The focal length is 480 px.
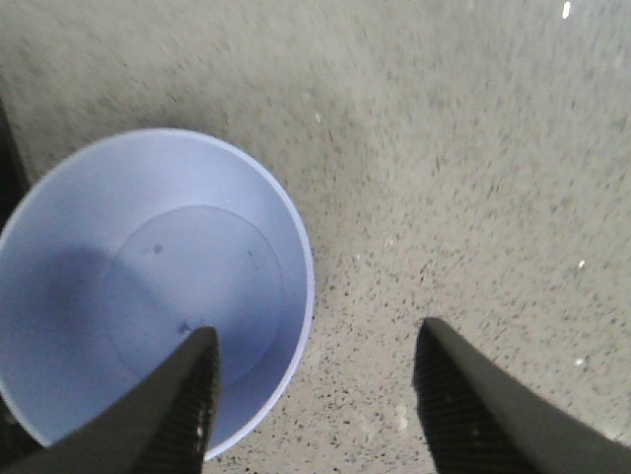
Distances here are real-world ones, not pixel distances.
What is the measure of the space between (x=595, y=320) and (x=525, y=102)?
0.422 feet

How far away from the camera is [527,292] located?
263 mm

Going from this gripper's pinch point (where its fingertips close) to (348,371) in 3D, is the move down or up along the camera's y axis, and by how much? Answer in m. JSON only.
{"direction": "down", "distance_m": 0.048}

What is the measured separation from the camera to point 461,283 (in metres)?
0.268

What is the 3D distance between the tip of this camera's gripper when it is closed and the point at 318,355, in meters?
0.156

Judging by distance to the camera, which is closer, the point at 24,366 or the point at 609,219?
the point at 24,366

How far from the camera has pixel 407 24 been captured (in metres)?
0.306

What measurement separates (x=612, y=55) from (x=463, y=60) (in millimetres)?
86

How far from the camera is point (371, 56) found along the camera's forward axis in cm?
30.3

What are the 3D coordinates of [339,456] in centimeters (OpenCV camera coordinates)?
(1.1, 12.1, 25.6)

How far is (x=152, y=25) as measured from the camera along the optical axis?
12.83 inches

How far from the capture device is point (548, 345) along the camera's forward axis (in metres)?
0.256

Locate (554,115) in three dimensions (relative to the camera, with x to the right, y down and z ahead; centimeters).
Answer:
(13.7, -6.5, 28.3)

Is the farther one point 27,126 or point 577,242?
point 27,126

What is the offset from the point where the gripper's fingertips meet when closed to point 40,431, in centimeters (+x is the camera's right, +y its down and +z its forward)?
(-11.9, 5.5, 8.9)

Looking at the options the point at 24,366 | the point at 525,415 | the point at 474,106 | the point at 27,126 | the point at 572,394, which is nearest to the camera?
the point at 525,415

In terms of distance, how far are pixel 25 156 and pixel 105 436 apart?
0.298 metres

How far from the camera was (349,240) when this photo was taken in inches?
11.01

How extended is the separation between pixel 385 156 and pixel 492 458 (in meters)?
0.228

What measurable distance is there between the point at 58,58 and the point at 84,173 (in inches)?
5.68

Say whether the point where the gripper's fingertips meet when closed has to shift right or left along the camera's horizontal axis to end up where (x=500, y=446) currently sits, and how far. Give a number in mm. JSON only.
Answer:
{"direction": "right", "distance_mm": 26}

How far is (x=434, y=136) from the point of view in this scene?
0.288 m

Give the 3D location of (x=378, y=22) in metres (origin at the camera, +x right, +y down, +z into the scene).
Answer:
(0.037, -0.130, 0.308)

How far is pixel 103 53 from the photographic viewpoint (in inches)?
12.78

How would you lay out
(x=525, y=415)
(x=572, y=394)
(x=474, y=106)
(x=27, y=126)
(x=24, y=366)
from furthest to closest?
(x=27, y=126), (x=474, y=106), (x=572, y=394), (x=24, y=366), (x=525, y=415)

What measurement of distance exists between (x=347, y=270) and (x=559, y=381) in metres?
0.124

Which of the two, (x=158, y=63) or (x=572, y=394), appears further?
(x=158, y=63)
